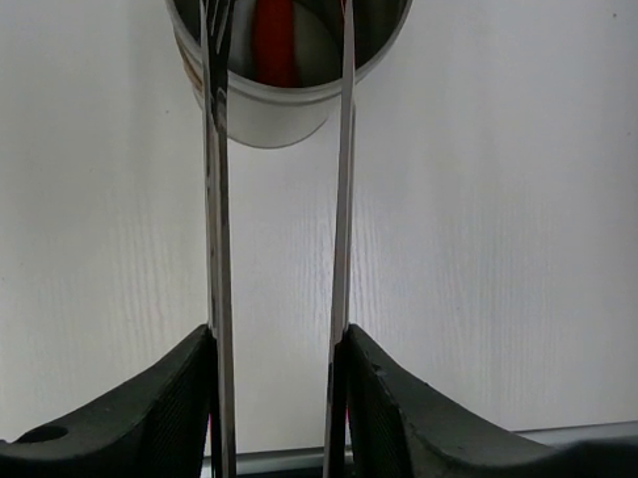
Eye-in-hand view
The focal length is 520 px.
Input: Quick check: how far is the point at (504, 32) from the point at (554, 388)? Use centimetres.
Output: About 27.6 cm.
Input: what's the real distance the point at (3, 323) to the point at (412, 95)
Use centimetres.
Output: About 33.3 cm.
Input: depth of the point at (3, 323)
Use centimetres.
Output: About 34.0 cm.
